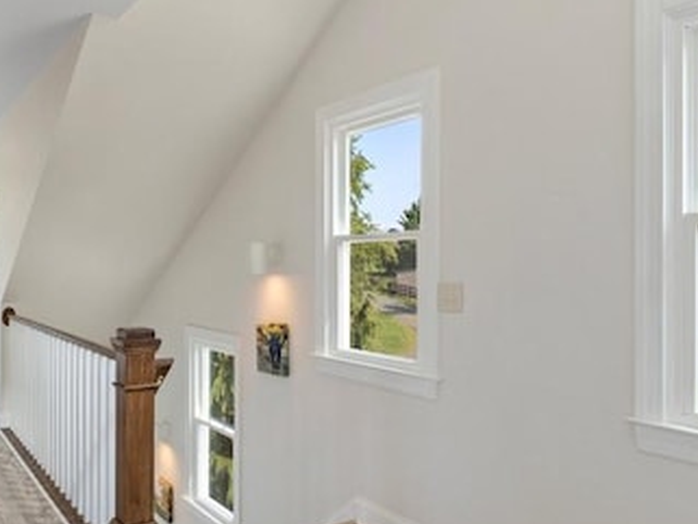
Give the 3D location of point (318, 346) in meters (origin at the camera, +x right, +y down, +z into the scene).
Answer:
(-0.17, 0.45, 3.45)

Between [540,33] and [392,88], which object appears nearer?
[540,33]

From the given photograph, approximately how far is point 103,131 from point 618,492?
9.98ft

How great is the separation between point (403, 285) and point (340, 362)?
521 millimetres

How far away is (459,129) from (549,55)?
0.45 metres

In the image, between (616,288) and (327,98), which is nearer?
(616,288)

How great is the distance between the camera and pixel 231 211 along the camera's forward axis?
425 centimetres

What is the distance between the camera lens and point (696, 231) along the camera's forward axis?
79.4 inches

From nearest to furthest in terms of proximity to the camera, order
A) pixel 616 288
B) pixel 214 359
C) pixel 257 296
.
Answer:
pixel 616 288, pixel 257 296, pixel 214 359

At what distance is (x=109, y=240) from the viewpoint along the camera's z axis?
14.7ft

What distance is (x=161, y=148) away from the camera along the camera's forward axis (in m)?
3.85

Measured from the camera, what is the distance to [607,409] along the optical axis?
2162 mm

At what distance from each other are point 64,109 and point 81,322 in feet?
8.12

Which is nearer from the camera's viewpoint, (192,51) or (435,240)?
(435,240)

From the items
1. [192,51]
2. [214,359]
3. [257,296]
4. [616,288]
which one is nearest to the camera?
[616,288]

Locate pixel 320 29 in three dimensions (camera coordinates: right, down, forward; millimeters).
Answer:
(-160, -1226, 3425)

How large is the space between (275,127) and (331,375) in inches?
59.3

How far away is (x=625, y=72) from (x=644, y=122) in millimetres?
187

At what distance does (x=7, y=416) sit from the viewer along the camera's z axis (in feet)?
16.1

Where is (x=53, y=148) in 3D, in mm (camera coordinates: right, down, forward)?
(-1670, -635, 3522)

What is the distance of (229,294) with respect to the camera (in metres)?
4.29

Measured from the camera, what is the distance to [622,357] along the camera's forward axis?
6.97ft

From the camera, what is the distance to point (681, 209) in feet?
6.65
